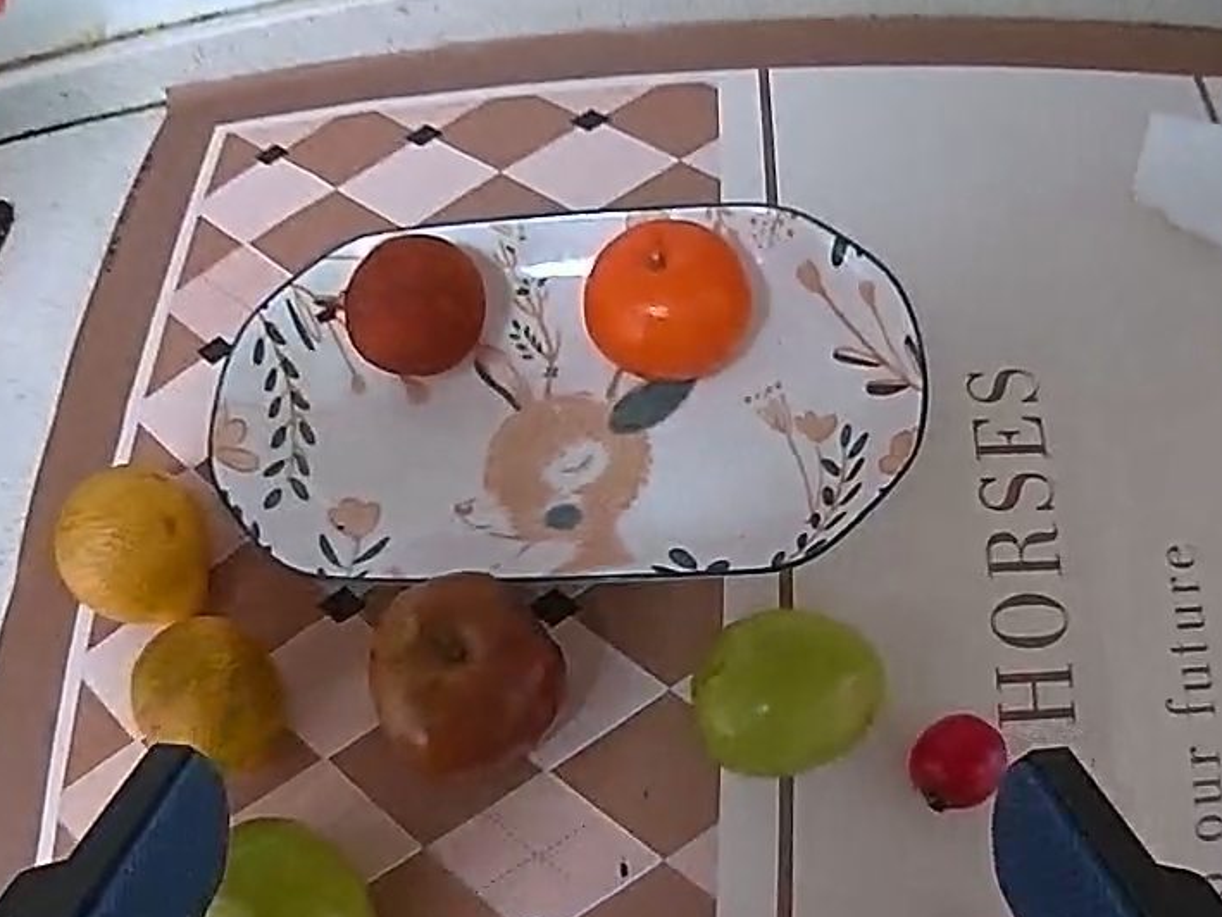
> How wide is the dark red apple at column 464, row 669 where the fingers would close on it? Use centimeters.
About 6.1 cm
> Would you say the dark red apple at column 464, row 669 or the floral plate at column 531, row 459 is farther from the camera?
The floral plate
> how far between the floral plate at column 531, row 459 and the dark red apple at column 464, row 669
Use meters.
About 0.107 m
